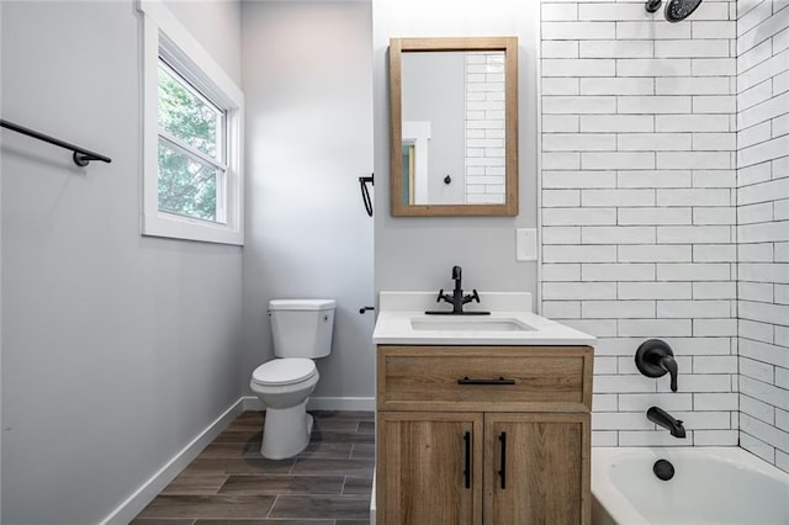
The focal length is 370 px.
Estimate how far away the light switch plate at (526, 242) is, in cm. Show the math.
Opposite edges: (526, 227), (526, 261)
Actual size ≈ 14.3 cm
Apparent size = 261 - 227 = 34 px
Depth = focal length · actual size / apparent size = 370 · 14.3 / 34 = 155.6 cm
